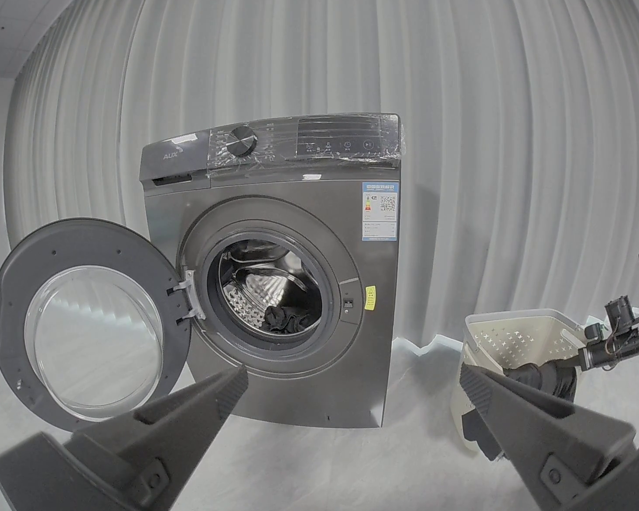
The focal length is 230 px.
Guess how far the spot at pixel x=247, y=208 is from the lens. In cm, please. 45.1 centimetres.
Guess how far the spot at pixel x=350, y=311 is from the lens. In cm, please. 47.9 centimetres.
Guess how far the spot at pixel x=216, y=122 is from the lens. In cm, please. 86.5 centimetres.
